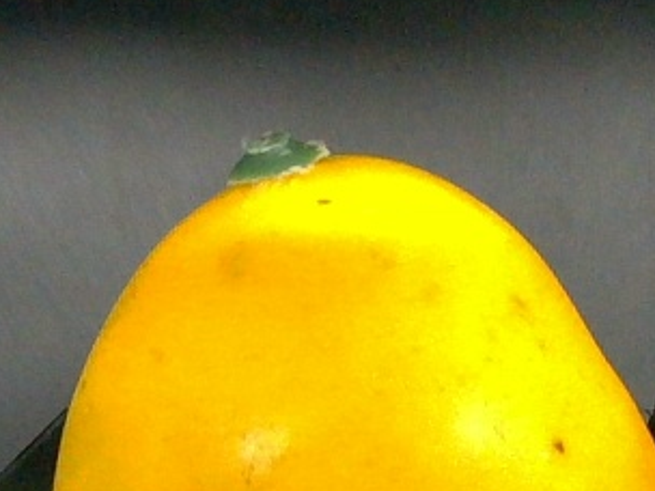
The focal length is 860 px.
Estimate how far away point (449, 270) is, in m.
0.07
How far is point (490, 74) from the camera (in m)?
0.21
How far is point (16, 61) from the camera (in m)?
0.20
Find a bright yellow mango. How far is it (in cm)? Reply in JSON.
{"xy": [369, 466], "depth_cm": 6.6}
